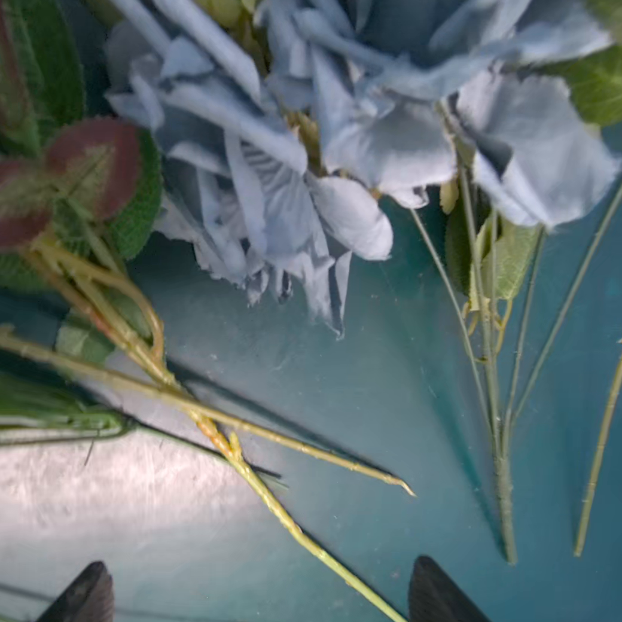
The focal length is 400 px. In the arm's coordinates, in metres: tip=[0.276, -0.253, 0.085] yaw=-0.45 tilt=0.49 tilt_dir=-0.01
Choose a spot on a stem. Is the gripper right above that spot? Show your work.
Stem: at (599, 448)
Going straight down, the gripper lands at: (181, 430)
Error right in the picture: about 0.299 m
Error up in the picture: about -0.076 m
Picture right, in the arm's axes = (cos(yaw), sin(yaw)) = (cos(-0.45), sin(-0.45)) = (0.900, -0.435)
Picture up, in the arm's axes = (-sin(yaw), cos(yaw)) = (0.435, 0.900)
Move = error right * picture right + error up * picture up = 0.299 * (0.900, -0.435) + (-0.076) * (0.435, 0.900) = (0.236, -0.198) m
New position = tip + move = (0.276, -0.253) + (0.236, -0.198) = (0.512, -0.451) m
Length of the move = sqrt(0.236^2 + (-0.198)^2) = 0.308 m
Lined up (within 0.02 m)? 0.308 >= 0.02, so no
